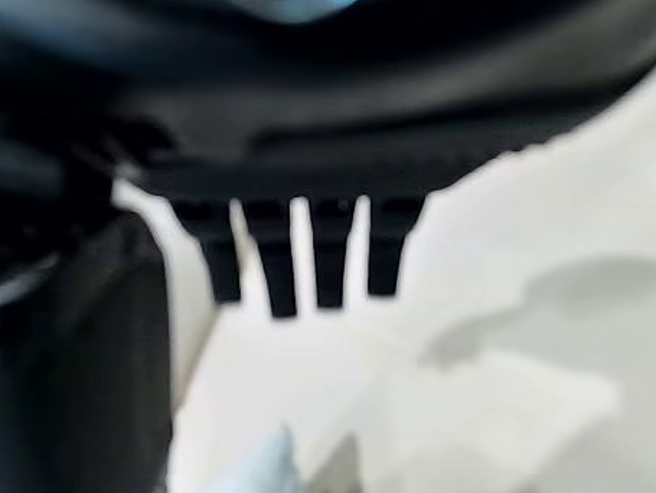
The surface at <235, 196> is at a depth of eighty-three millimetres.
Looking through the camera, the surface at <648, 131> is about two hundred eighteen millimetres away.
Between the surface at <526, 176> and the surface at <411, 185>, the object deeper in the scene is the surface at <526, 176>.
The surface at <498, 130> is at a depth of sixty-four millimetres.
